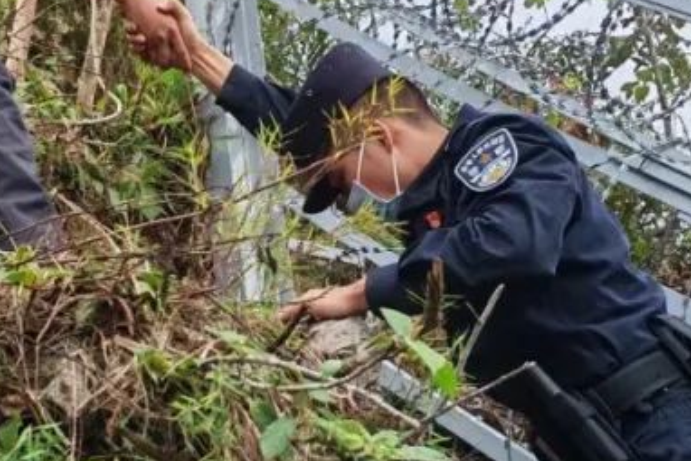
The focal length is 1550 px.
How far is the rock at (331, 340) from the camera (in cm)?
371.1
